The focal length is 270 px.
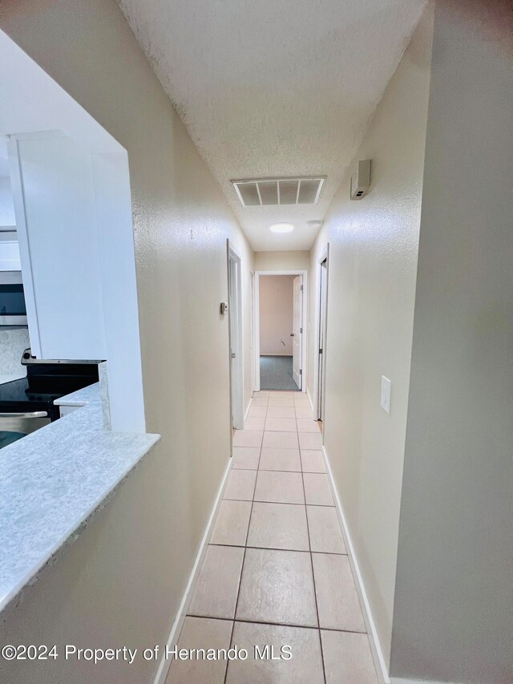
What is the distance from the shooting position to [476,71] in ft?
2.62

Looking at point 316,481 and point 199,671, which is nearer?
point 199,671

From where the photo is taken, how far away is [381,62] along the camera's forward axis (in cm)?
104

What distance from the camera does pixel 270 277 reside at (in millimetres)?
7605

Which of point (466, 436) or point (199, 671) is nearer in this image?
point (466, 436)

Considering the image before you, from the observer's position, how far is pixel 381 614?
3.74 ft

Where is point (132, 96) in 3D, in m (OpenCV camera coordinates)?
(-0.42, -0.84, 0.92)

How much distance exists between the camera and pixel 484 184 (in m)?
0.83

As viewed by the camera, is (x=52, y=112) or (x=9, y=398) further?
(x=9, y=398)

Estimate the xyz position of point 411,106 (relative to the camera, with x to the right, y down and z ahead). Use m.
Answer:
(0.54, -0.82, 0.93)

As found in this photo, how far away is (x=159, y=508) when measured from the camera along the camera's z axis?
1115mm

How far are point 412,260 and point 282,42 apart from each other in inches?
35.6

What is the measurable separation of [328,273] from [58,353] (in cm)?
224

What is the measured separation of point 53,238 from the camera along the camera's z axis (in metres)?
0.89

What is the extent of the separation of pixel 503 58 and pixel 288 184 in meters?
1.46

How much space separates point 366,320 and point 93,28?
1.44 metres

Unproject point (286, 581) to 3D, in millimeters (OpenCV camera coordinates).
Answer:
(167, 1334, 1490)

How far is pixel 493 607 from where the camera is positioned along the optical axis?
1003 millimetres

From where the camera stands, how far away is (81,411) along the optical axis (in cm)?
125

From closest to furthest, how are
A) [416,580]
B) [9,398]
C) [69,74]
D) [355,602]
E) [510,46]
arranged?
[69,74] < [510,46] < [416,580] < [355,602] < [9,398]

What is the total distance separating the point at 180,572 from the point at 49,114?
73.3 inches

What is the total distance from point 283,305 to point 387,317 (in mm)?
6624

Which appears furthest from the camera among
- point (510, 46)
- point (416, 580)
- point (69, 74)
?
point (416, 580)
